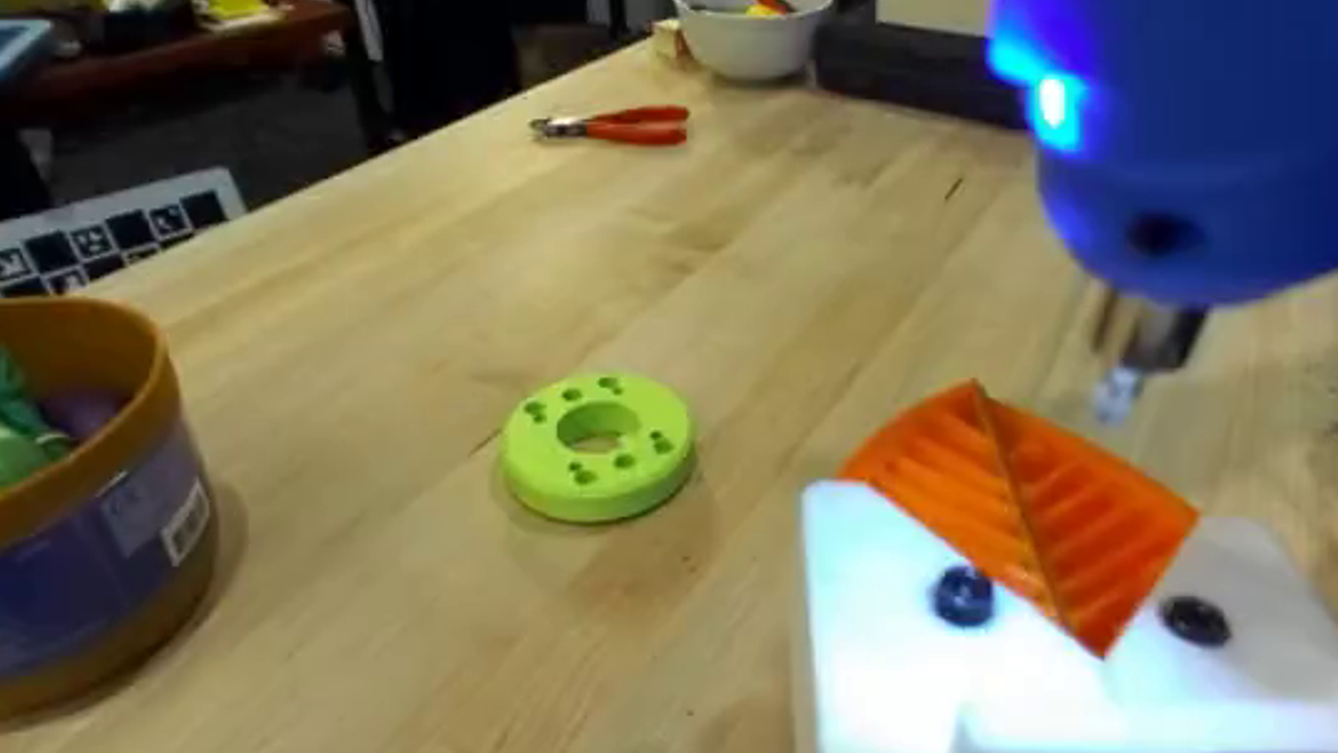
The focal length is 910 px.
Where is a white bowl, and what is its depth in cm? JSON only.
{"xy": [754, 28], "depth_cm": 81.1}
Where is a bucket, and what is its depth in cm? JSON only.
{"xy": [58, 518], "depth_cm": 28.5}
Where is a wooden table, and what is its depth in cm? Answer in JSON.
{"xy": [792, 272], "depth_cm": 58.0}
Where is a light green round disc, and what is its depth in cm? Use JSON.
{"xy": [598, 448], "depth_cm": 43.4}
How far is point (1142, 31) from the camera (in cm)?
6.8
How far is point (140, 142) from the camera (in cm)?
310.6
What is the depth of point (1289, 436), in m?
0.45
